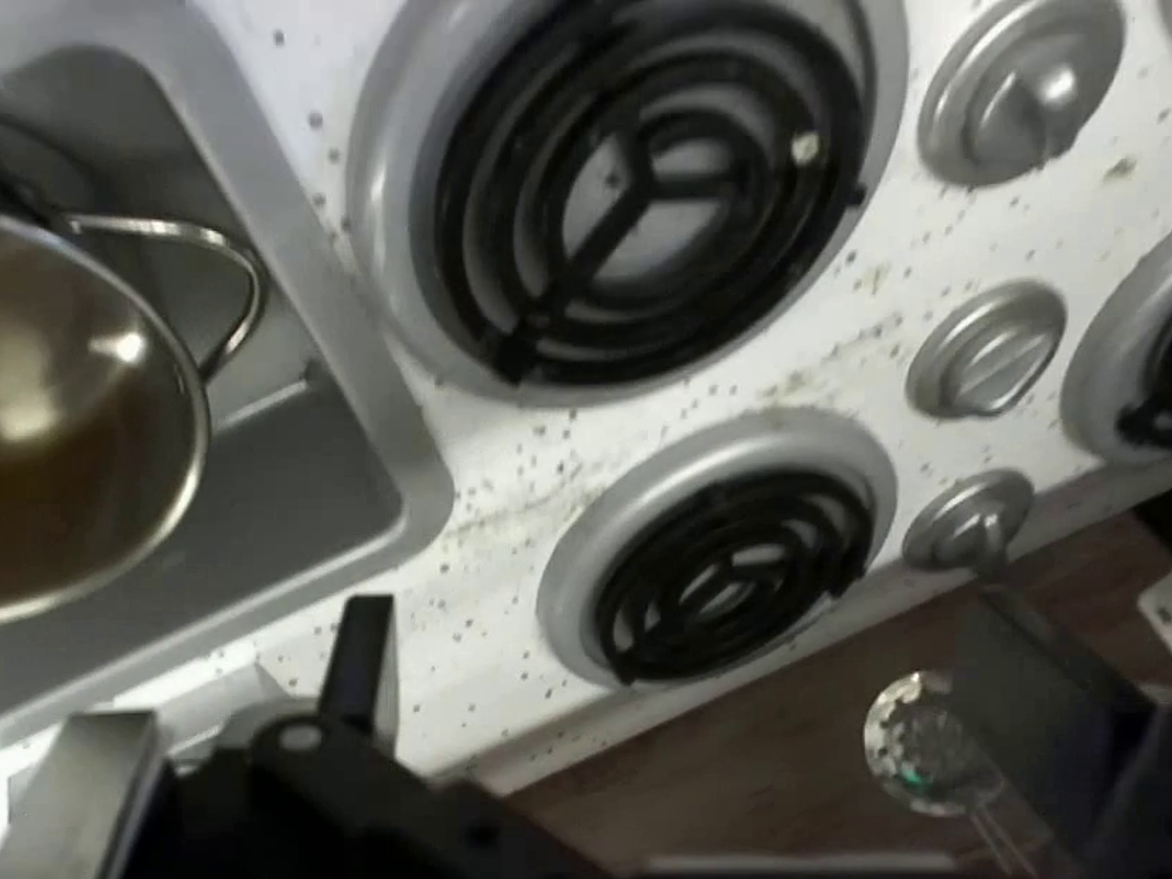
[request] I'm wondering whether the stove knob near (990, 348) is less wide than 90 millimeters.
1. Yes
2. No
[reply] 1
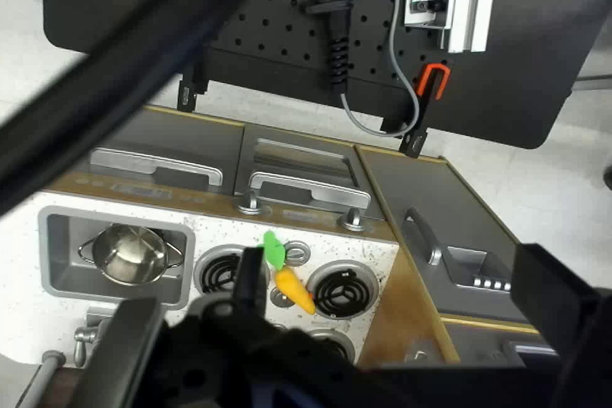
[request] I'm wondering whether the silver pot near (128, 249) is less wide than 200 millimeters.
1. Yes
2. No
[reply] 1
